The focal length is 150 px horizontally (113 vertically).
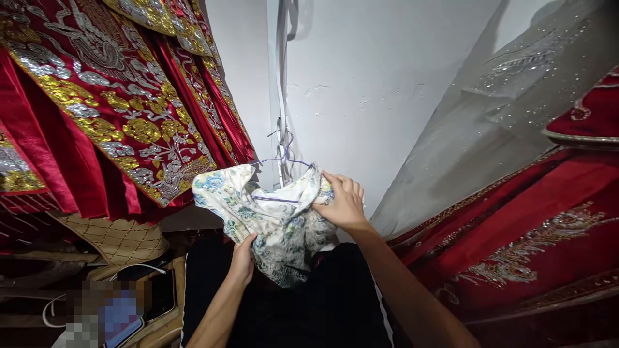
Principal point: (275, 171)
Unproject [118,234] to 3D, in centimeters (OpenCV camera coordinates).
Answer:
(-40.5, 21.6, 39.1)

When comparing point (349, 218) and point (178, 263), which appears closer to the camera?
point (349, 218)

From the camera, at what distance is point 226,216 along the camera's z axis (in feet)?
1.163

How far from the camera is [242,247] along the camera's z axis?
0.331 meters

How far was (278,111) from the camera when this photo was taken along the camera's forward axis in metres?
0.418

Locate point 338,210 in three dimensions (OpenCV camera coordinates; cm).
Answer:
(12.3, 10.2, 29.6)

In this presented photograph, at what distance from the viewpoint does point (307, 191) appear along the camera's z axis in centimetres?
33.1

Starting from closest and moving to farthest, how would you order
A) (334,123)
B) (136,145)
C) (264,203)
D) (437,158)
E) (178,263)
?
(136,145), (264,203), (334,123), (437,158), (178,263)

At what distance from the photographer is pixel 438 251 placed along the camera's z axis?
375 millimetres

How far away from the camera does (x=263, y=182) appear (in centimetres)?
86.0

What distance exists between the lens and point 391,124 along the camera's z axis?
1.462 feet

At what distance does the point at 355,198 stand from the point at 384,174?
1.239ft

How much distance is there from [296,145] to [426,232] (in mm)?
515

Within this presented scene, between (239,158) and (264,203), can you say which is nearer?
(264,203)

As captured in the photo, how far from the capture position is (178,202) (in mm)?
333

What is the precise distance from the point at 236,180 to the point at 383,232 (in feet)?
2.833

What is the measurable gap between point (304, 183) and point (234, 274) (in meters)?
0.286

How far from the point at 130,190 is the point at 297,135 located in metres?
0.409

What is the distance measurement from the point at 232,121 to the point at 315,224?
0.478m

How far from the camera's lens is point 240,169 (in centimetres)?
34.4

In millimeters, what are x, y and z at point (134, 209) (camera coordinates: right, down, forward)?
(-248, 91, 266)

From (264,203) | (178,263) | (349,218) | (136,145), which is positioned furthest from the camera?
(178,263)

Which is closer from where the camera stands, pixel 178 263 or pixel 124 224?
pixel 124 224
